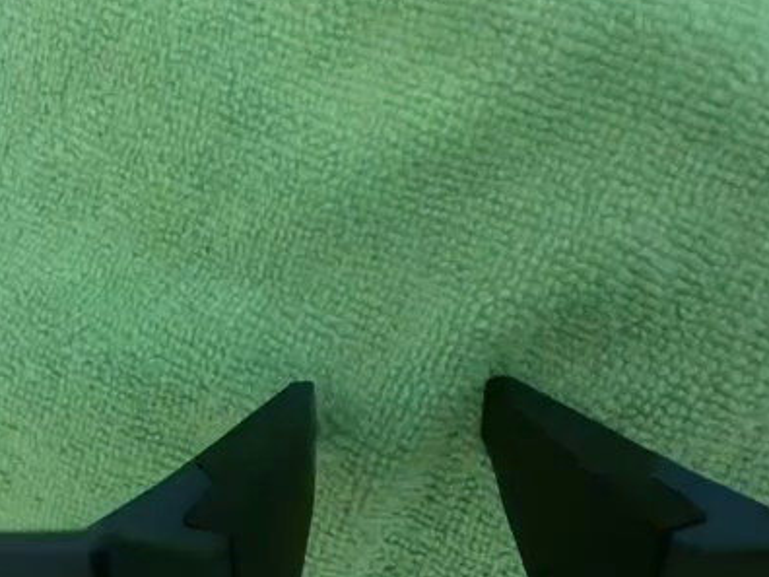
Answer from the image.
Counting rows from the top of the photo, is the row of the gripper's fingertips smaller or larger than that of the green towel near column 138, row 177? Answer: The row number is larger for the gripper's fingertips.
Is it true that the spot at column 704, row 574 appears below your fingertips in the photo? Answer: Yes.
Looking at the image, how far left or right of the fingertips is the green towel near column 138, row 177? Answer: About 4.7 centimeters to the left, I think.
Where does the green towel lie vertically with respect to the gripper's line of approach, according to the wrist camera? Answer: Move 3.7 centimeters up.
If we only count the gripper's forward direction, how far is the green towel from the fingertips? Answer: Roughly 1.9 centimeters.
